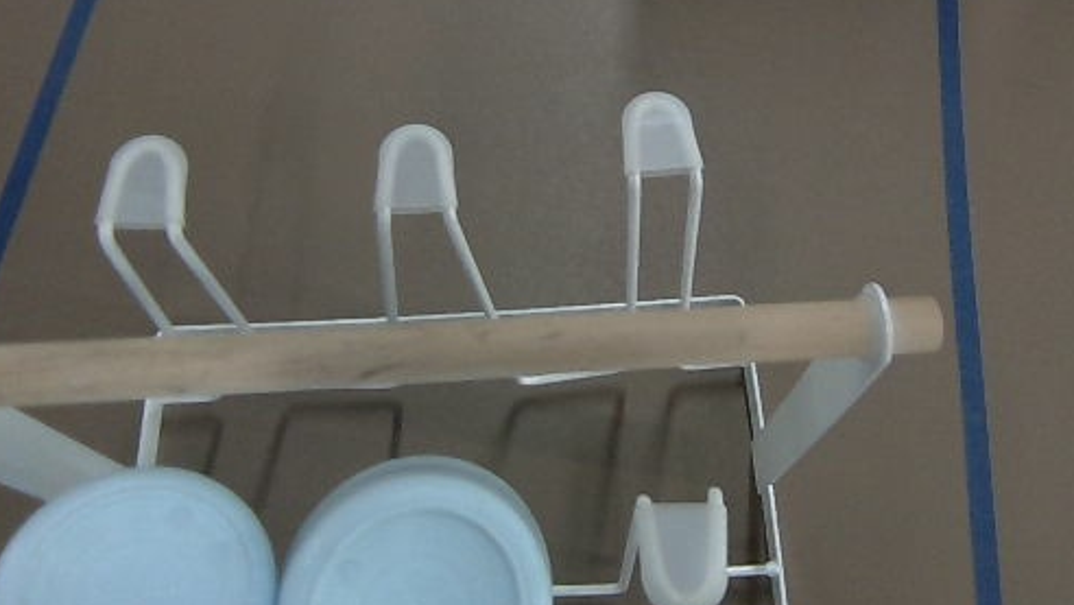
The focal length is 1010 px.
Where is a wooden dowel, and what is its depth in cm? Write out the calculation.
Location: (448, 350)
Edges: (406, 324), (409, 383)
Size in the image = √((409 - 406)² + (383 - 324)²) = 59 px
Actual size ≈ 1.3 cm
Distance from the camera = focal length × actual size / size in the image = 1010 × 1.3 / 59 = 22.3 cm
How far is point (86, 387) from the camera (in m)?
0.214
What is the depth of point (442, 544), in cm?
21.5
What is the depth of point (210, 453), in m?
0.375
